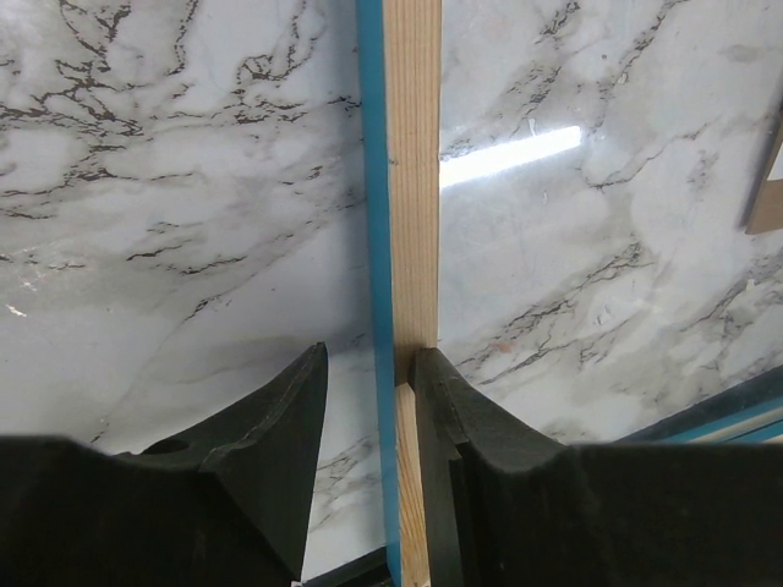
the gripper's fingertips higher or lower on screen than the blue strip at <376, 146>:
lower
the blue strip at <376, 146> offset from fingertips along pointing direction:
3.2 centimeters
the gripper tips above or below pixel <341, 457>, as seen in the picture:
above
